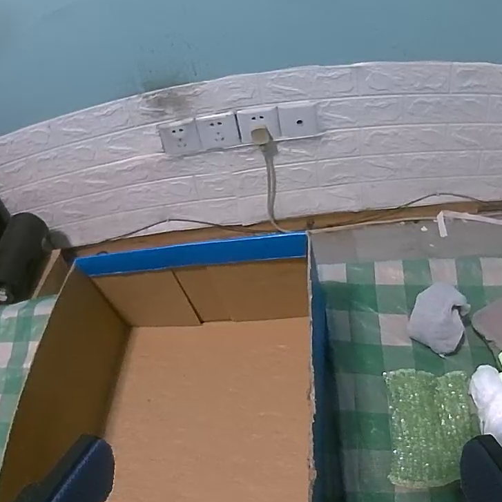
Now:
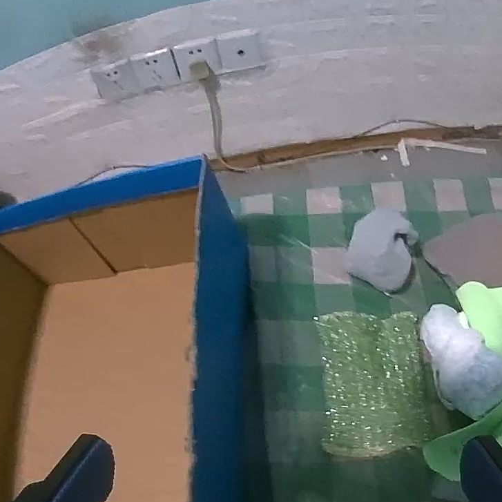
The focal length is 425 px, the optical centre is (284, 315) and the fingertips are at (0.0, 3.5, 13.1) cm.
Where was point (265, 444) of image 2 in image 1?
[342, 476]
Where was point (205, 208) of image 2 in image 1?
[312, 276]
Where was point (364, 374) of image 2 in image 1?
[424, 421]
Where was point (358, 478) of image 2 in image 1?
out of view
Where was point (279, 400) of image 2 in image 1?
[353, 440]
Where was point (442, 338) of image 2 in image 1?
[487, 393]
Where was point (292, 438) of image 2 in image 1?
[364, 472]
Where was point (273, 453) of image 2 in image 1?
[349, 484]
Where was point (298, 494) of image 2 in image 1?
out of view
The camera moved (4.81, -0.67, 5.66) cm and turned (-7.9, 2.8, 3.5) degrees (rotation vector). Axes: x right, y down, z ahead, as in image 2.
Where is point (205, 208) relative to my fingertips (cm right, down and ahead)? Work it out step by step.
Match in image 1: (312, 276)
Lens distortion: small
With the camera's turn undone = (312, 276) rotated by (7.9, -2.8, -3.5) degrees = (287, 215)
Disparity in x = 287 − 205 = 82 px
Pixels from centre = 287 − 284 = 3 px
Depth = (focal length × move right − pixels from centre × move ahead) ÷ disparity = (425 × 4.81 − 3 × 5.66) ÷ 82 = (2044.25 − 16.98) ÷ 82 = 2027.27 ÷ 82 = 24.7 cm
Right of the camera ≈ -4.7 cm
Down from the camera ≈ -6.4 cm
From the fingertips = (right, down, depth) − fingertips = (-4.7, -6.4, 24.7) − (0.0, 3.5, 13.1) = (-4.7, -9.9, 11.6) cm
Would closing now pinch that exact spot? no
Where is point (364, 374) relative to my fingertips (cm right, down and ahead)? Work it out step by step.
Match in image 1: (424, 421)
Lens distortion: too large to triangulate
Depth by eye ≈ 29.6 cm
Right of the camera = (x − centre x) × depth ÷ focal length = (364 − 284) × 29.6 ÷ 425 = 5.6 cm
Down from the camera = (y − centre y) × depth ÷ focal length = (374 − 315) × 29.6 ÷ 425 = 4.1 cm
From the fingertips = (right, down, depth) − fingertips = (5.6, 4.1, 29.6) − (0.0, 3.5, 13.1) = (5.6, 0.6, 16.5) cm
Would closing now pinch that exact spot? no
